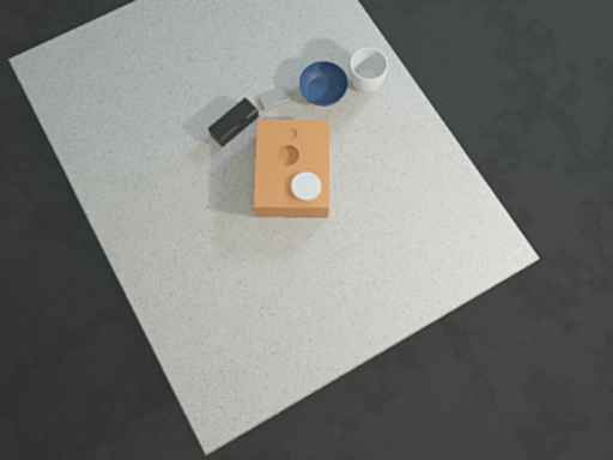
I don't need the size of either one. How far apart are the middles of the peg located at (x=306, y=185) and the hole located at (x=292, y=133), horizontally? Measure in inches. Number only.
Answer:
4
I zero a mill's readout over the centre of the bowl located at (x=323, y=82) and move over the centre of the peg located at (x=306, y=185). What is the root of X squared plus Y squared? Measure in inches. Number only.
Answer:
8
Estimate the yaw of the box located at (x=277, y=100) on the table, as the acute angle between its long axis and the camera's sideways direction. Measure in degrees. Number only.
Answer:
24
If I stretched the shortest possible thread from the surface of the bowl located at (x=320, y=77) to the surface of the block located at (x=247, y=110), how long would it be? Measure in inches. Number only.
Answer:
3
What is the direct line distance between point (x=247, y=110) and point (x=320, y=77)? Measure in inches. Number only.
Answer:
6
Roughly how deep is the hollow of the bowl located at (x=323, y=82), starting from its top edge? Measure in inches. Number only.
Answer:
1
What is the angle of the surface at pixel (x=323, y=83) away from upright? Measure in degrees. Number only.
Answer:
89
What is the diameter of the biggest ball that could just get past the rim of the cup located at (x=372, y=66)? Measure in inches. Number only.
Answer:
2
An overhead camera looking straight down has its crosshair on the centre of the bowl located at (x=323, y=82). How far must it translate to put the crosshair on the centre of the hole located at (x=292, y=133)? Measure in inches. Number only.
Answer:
4
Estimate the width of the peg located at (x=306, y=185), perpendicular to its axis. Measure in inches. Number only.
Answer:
2
